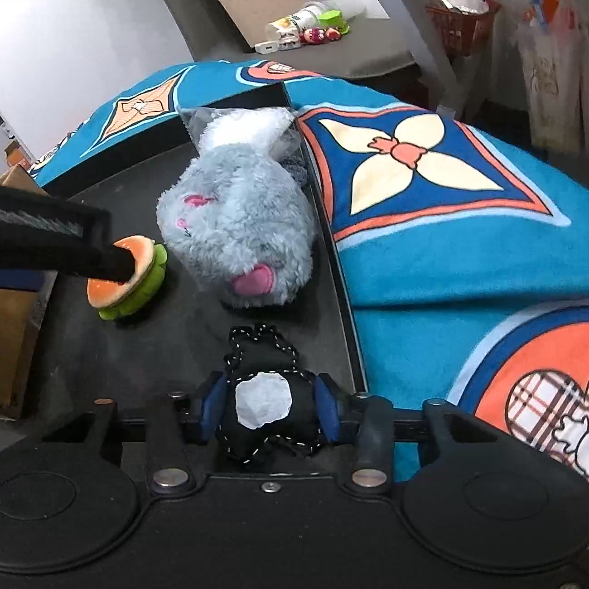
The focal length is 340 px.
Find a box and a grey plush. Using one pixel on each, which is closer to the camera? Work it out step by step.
Box: at (250, 15), depth: about 53.9 cm
Grey plush: at (255, 215), depth: about 14.8 cm
Comparison: 14.8 < 53.9
Closer to the camera: grey plush
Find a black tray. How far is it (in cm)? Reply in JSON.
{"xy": [169, 346], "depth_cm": 19.3}
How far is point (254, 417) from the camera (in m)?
0.125
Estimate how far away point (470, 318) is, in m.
0.157
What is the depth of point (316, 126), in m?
0.260
